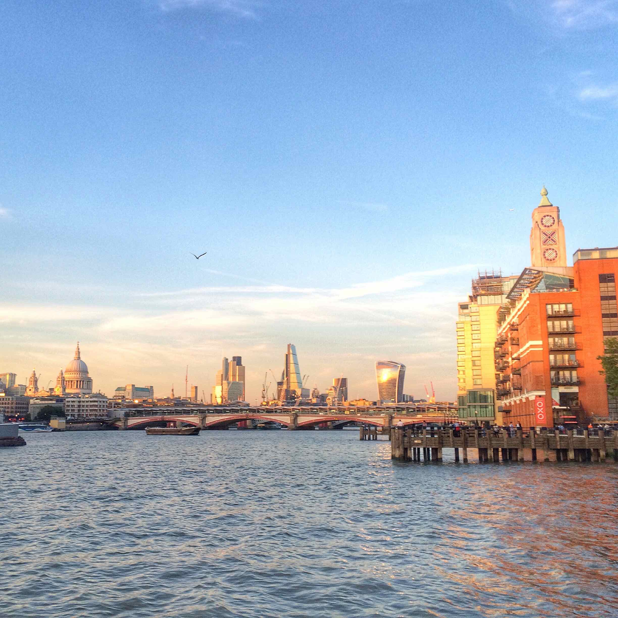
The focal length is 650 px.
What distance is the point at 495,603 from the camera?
2308cm

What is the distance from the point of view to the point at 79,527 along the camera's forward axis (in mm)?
39594

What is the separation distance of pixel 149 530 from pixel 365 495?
19.9 m

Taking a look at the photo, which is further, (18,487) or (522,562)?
(18,487)

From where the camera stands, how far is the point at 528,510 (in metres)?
41.5

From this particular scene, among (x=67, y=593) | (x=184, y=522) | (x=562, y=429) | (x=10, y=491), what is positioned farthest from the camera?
(x=562, y=429)

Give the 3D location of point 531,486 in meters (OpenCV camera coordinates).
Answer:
(18.16, 14.47, 53.09)

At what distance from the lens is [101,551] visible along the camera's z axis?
107 feet

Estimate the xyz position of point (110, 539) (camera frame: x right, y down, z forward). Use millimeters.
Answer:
(-10893, 12641, 35750)

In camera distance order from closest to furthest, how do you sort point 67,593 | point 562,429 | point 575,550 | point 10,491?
point 67,593, point 575,550, point 10,491, point 562,429

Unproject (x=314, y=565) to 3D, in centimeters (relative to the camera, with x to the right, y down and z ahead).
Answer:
(23, 1150, 2922)

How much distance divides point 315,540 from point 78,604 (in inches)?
539

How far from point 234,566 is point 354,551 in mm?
6083

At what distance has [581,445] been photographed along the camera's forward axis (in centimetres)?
7162

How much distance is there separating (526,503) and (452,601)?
906 inches

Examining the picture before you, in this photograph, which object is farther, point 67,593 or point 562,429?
point 562,429

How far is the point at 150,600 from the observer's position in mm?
24328

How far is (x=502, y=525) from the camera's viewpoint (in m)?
36.9

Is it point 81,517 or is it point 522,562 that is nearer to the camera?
point 522,562

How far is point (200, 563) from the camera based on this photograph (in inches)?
1164

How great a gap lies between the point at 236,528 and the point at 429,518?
1192 cm

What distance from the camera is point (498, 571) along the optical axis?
27.1m

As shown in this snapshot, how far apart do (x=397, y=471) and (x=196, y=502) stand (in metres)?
28.3
